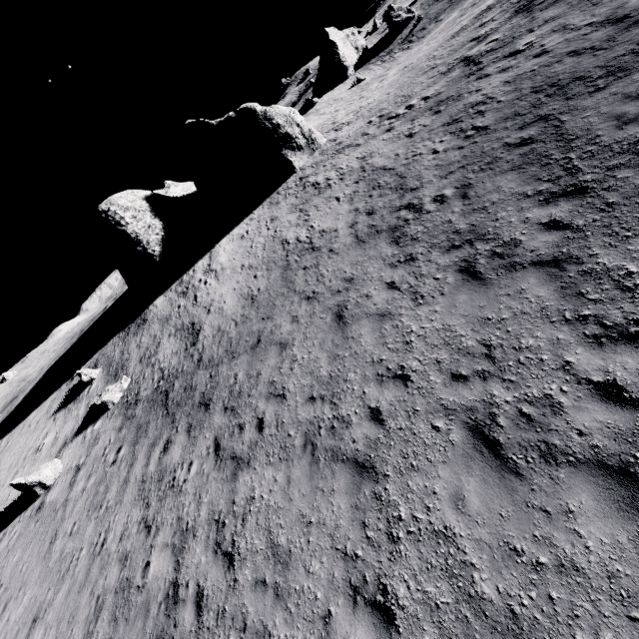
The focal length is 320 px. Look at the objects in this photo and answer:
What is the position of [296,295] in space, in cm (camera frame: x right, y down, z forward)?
(-98, -102, 1330)

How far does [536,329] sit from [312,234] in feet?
38.9

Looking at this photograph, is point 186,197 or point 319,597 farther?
point 186,197

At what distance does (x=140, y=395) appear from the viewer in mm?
16500

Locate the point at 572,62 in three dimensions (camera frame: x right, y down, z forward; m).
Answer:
(8.22, -8.35, 10.38)

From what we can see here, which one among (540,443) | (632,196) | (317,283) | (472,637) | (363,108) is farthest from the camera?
(363,108)

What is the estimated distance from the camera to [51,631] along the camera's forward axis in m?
9.59

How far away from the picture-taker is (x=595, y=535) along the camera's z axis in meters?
3.97

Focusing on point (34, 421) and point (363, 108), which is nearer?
point (34, 421)

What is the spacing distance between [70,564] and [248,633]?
9.22 m

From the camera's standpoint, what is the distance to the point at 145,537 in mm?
9812

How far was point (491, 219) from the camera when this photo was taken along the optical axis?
28.2ft

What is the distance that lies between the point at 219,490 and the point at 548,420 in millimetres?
8302

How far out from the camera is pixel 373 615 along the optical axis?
5.00m

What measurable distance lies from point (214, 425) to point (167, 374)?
655 centimetres

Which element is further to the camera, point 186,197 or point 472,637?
point 186,197

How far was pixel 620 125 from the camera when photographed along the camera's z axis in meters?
7.57

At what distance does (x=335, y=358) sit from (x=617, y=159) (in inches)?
317

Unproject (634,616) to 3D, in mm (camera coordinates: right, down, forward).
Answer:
(3389, 3196, 3438)

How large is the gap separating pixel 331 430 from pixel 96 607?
28.9 feet

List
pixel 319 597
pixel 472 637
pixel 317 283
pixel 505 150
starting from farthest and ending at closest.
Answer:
pixel 317 283 > pixel 505 150 > pixel 319 597 > pixel 472 637

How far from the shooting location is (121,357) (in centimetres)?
2102

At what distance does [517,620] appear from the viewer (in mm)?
3982
